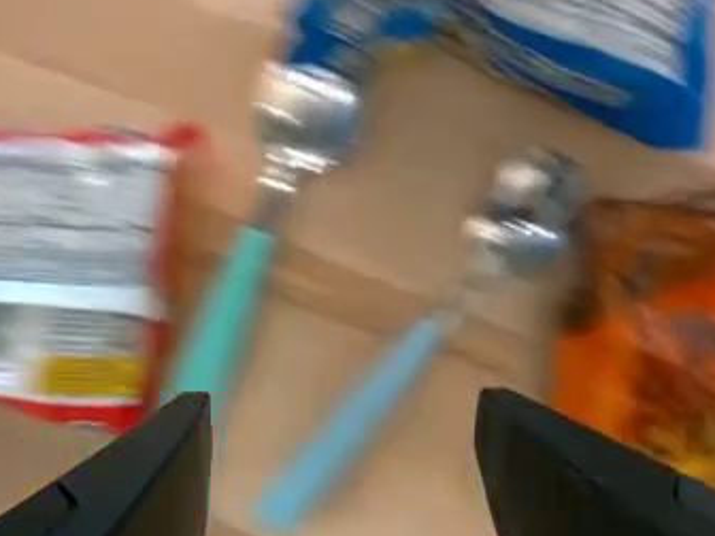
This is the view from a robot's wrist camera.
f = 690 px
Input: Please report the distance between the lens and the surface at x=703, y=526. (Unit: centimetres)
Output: approx. 6.8 cm
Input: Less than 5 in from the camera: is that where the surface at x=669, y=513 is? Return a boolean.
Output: true
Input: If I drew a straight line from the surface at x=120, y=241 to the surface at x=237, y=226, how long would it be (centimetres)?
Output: approx. 4.5 cm
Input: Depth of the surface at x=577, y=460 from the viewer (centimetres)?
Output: approx. 8.4 cm
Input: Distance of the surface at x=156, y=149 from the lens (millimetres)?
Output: approx. 240 mm
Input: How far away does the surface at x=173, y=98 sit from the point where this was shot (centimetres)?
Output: approx. 27.1 cm
